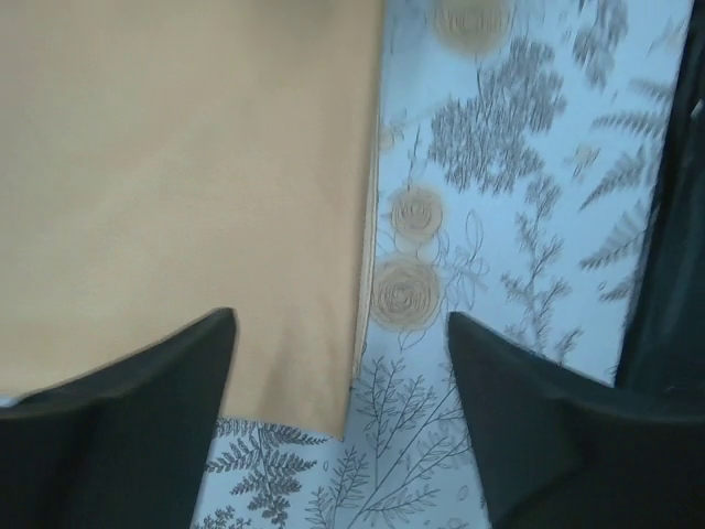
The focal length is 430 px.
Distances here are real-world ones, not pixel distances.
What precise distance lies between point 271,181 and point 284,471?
15.0cm

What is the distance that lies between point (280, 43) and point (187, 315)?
14.8 centimetres

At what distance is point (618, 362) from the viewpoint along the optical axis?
0.217 metres

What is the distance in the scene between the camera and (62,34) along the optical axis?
22.9cm

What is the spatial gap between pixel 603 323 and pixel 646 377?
0.035 m

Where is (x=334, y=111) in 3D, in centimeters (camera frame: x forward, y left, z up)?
(22.1, 0.5, 8.0)

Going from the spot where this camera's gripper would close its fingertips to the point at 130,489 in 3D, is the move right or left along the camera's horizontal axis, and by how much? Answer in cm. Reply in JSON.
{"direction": "left", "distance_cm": 3.6}

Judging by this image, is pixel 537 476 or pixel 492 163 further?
pixel 492 163

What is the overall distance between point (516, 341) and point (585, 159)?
99 millimetres

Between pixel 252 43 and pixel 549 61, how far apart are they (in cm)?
15.3

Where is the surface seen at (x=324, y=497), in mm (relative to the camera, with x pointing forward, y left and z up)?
(222, 10, -118)

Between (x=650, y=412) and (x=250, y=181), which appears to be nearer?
(x=650, y=412)

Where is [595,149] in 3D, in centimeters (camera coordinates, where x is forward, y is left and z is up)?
(21.8, -12.8, 6.1)

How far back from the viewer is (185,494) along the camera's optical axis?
0.332ft

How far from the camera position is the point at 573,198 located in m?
0.219

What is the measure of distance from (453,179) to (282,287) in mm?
103

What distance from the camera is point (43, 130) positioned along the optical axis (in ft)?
0.752

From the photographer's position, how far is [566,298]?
21.8 cm

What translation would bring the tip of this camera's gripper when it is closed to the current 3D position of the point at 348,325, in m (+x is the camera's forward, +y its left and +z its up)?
(0.071, -0.004, -0.011)

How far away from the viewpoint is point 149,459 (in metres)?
0.082

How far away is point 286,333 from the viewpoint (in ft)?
0.723

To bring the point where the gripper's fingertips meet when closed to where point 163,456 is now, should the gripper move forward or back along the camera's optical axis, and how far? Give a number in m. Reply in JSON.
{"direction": "back", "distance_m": 0.061}

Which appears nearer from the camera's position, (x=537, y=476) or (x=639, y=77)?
(x=537, y=476)

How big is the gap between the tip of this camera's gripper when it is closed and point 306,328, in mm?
74

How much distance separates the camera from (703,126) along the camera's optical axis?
0.217 meters
